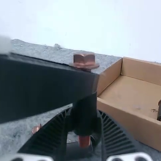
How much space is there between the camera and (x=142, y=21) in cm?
36.4

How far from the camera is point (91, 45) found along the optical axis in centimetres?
47.3

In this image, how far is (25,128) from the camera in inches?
8.12

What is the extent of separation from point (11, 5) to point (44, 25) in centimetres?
16.5

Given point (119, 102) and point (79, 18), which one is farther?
point (79, 18)

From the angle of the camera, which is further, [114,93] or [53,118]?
[114,93]

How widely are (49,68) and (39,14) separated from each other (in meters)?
0.528

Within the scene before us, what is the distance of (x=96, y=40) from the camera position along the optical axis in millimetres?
455

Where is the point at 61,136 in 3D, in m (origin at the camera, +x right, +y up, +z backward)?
(-0.011, -0.033, -0.091)

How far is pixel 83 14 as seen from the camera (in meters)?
0.442

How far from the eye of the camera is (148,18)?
354 mm

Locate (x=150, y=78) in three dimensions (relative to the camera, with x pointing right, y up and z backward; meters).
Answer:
(0.134, 0.003, -0.279)

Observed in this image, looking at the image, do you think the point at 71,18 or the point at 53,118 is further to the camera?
the point at 71,18

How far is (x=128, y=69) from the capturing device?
11.76 inches

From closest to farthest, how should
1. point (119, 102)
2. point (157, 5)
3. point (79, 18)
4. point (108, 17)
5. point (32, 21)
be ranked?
point (119, 102), point (157, 5), point (108, 17), point (79, 18), point (32, 21)

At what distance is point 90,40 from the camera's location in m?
0.467

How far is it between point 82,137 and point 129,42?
351 millimetres

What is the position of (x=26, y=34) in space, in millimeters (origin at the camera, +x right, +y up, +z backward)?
(-210, 179, -610)

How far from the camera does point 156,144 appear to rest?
16.0 cm

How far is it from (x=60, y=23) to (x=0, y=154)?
1.387 ft

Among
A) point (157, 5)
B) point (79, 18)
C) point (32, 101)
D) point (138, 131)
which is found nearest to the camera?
point (32, 101)

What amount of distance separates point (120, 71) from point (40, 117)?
0.176 meters
